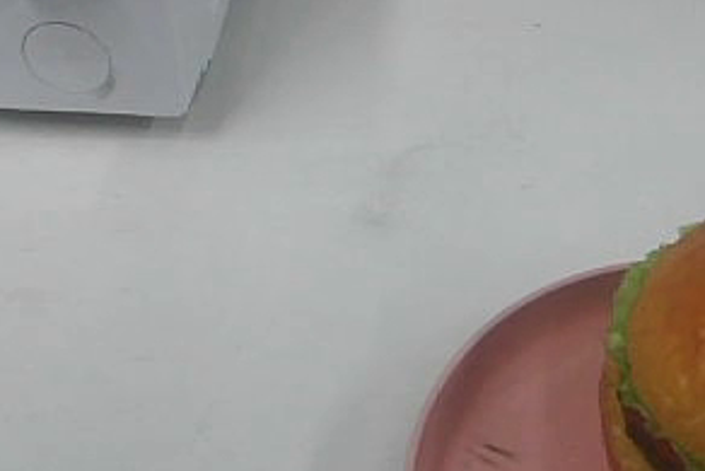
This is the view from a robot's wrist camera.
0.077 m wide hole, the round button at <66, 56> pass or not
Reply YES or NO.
YES
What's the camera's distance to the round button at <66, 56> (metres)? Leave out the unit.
0.484
